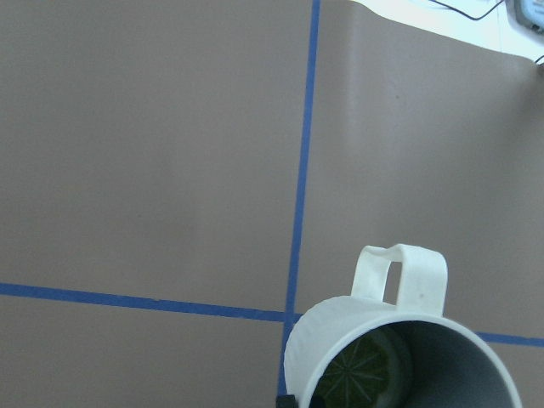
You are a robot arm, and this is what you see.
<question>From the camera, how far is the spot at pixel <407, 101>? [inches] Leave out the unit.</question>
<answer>20.2</answer>
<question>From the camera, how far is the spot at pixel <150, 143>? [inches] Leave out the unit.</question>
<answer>16.2</answer>
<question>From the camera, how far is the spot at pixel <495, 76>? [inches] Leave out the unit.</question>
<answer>22.3</answer>
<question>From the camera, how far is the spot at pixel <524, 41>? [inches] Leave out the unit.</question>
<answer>29.7</answer>
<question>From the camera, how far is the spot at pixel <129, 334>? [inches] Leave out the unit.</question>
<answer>14.3</answer>
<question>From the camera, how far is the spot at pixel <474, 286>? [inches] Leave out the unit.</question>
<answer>18.6</answer>
